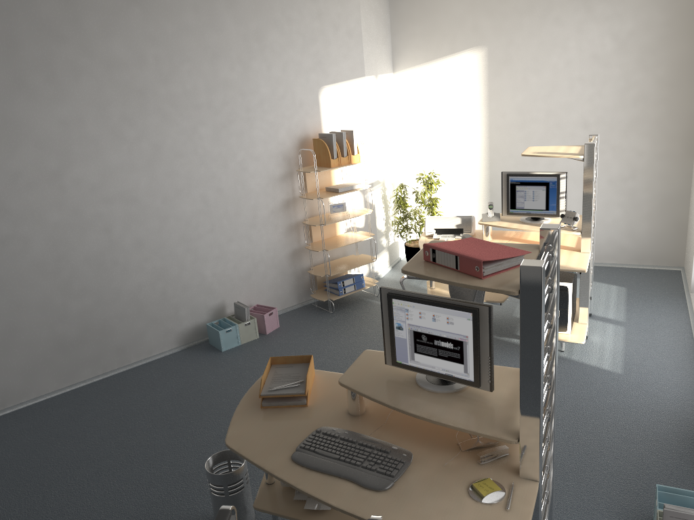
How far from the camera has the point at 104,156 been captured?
461cm

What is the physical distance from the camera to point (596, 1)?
224 inches

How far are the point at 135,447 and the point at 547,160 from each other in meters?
4.80

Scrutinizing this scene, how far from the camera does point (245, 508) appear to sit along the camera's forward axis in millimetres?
3095

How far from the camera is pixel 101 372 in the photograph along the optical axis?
16.1 ft

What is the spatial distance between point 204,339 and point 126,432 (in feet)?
4.62

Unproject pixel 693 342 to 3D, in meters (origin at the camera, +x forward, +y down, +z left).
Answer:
(4.63, 0.63, -2.67)

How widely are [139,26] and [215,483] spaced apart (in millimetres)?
3430

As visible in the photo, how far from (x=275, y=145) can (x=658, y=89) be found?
3655mm

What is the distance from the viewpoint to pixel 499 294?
5.14 meters

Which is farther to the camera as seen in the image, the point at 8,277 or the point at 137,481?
the point at 8,277

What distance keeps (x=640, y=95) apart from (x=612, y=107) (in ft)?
0.87

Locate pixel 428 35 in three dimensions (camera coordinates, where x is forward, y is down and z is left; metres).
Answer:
(6.42, -2.40, -0.87)

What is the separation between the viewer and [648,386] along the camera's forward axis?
4.08m

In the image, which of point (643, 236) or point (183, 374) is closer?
point (183, 374)

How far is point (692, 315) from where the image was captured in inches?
197

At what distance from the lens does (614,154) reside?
603cm

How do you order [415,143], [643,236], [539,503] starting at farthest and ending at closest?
[415,143] → [643,236] → [539,503]

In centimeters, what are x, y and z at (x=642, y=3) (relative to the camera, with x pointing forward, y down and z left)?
(553, -236, -272)

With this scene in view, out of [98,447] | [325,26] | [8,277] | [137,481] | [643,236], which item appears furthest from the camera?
[643,236]

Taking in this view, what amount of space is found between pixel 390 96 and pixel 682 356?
3920 millimetres

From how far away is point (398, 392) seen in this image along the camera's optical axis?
8.47 feet
